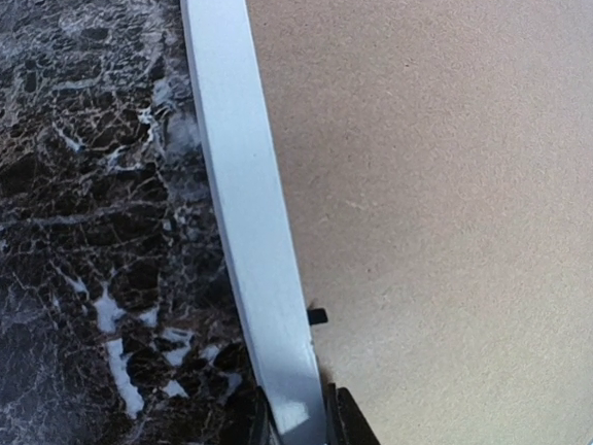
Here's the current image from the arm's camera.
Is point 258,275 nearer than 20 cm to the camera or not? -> Yes.
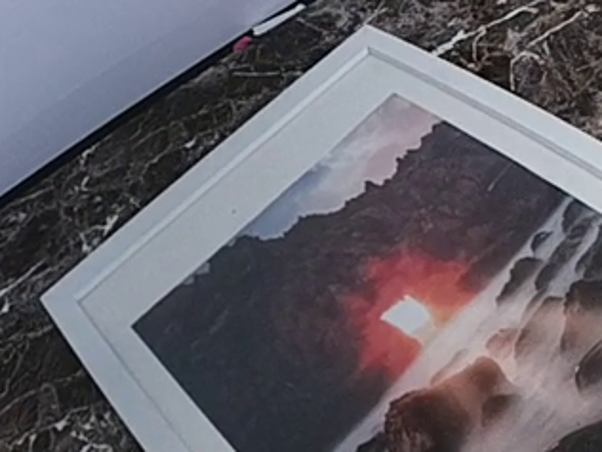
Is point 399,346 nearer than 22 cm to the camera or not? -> No.
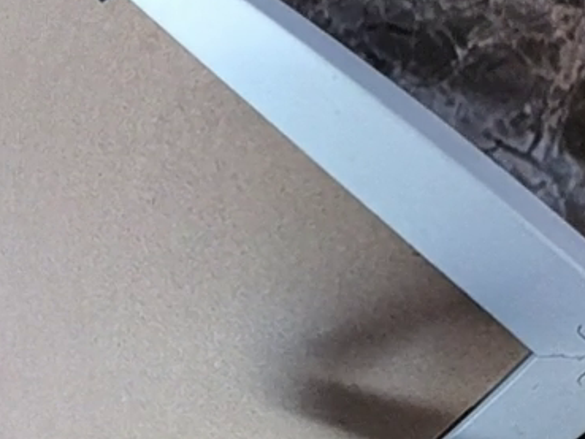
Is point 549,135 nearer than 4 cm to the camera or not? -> No.
